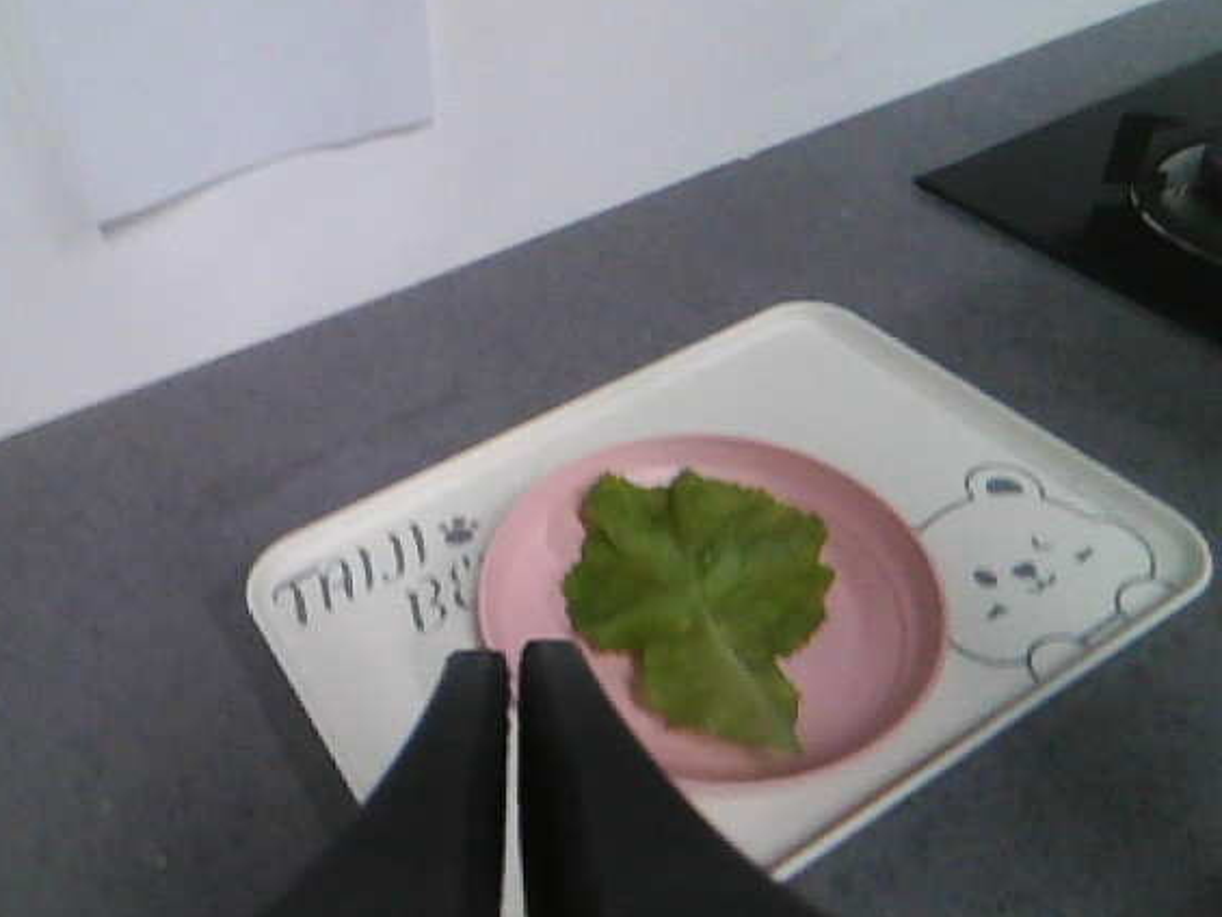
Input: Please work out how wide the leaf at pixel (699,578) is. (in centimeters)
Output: 11.0 centimeters
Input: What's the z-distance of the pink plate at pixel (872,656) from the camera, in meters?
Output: 0.457 meters
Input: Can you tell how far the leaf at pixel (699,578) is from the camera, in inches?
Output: 18.5 inches
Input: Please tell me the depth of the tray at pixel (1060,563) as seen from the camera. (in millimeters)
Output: 492 millimeters
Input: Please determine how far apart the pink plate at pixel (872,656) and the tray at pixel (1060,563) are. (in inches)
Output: 4.3 inches
